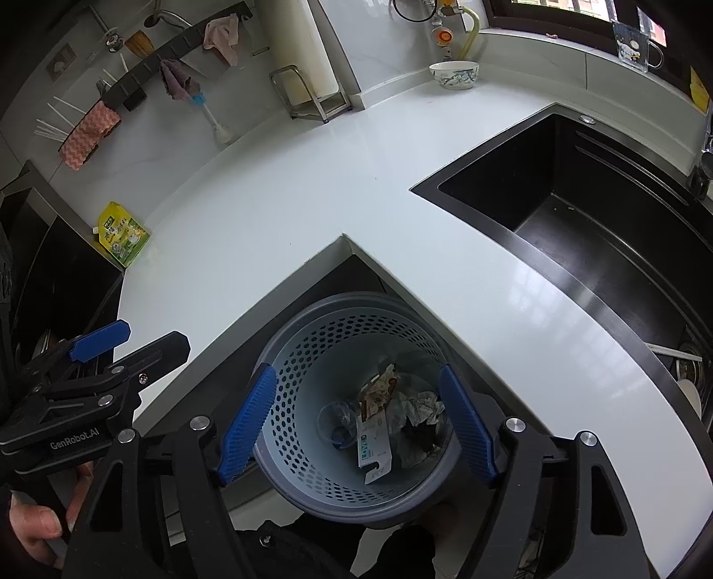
Looking through the camera, the spot at pixel <317, 242> is about 310 mm away.
Relative to the camera, the spot at pixel <462, 208> sits at a depth of 264 mm.
The range from the camera to the spot at pixel <213, 352> is 298 mm.
Seen from the camera, the spot at pixel <298, 237> lies at a depth of 327 mm.
The spot at pixel <314, 505> is at a depth of 228 mm.
